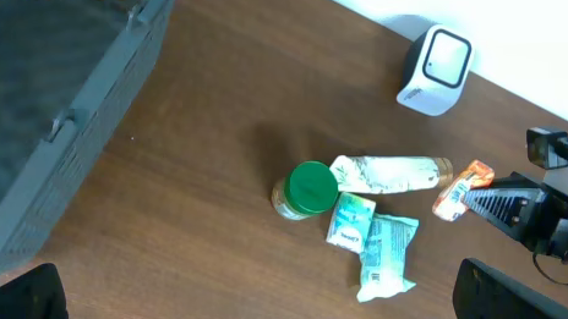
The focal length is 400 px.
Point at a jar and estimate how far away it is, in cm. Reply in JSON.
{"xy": [305, 192], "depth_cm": 50.1}
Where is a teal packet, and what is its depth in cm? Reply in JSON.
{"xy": [351, 216], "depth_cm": 56.0}
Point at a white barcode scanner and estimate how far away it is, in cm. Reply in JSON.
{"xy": [438, 59], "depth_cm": 64.3}
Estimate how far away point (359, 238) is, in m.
0.55
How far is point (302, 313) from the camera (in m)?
0.53
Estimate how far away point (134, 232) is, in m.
0.51
